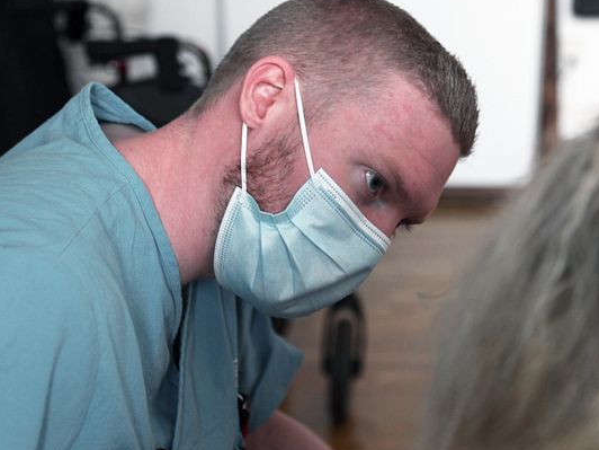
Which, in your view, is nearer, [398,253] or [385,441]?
[385,441]

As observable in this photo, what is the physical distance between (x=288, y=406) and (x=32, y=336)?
5.74 feet

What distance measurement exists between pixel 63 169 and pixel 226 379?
33 centimetres

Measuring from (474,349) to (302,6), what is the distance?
690 millimetres

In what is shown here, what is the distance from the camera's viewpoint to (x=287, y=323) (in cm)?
261

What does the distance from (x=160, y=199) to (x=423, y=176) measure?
0.97 ft

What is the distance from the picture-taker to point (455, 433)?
53 centimetres

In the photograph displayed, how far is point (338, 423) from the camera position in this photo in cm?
242

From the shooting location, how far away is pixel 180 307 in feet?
3.45

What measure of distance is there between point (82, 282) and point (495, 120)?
339cm

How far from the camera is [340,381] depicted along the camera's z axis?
2.36 meters

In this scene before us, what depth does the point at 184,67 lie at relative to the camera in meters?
2.58

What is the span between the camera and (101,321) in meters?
0.85

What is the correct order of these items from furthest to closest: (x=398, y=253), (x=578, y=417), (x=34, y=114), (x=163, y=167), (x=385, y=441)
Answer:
1. (x=398, y=253)
2. (x=34, y=114)
3. (x=385, y=441)
4. (x=163, y=167)
5. (x=578, y=417)

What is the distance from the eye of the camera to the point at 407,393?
2.57m

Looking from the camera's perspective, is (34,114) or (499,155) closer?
(34,114)

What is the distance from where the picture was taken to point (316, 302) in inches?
43.9

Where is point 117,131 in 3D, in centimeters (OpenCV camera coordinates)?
(-21, -11, 113)

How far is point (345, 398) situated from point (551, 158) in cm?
191

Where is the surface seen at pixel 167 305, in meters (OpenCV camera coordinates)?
(-0.14, 0.08, 1.01)

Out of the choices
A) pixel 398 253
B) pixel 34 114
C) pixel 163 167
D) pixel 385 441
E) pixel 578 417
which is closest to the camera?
pixel 578 417

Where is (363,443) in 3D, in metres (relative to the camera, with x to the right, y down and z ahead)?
(0.15, 0.53, 2.33)

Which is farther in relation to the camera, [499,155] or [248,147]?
[499,155]
